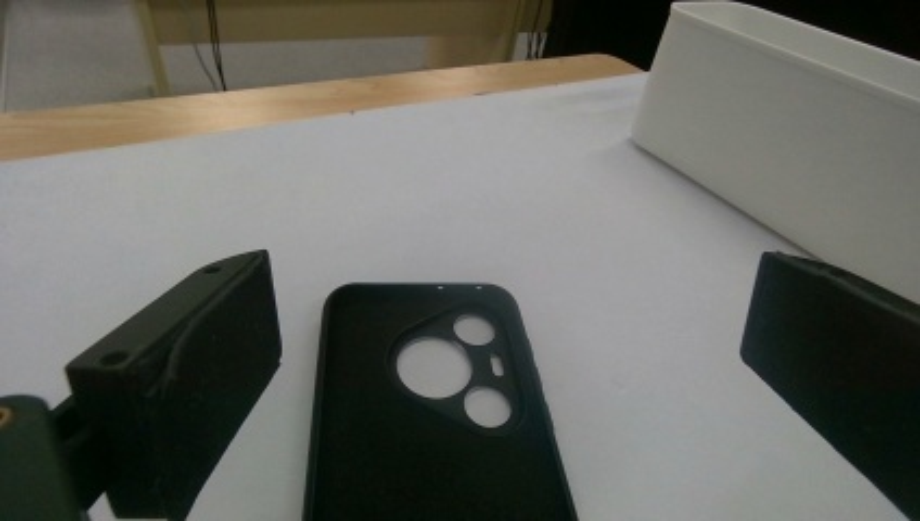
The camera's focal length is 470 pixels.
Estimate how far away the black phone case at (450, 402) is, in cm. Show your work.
Physical span ≈ 8.1 cm
Endpoints: (315, 402), (543, 402)
Apparent span = 543 - 315 = 228 px
Depth = focal length × physical span / apparent span = 470 × 8.1 / 228 = 16.7 cm
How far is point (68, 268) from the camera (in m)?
0.191
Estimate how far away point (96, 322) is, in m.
0.175
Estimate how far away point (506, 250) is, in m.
0.242
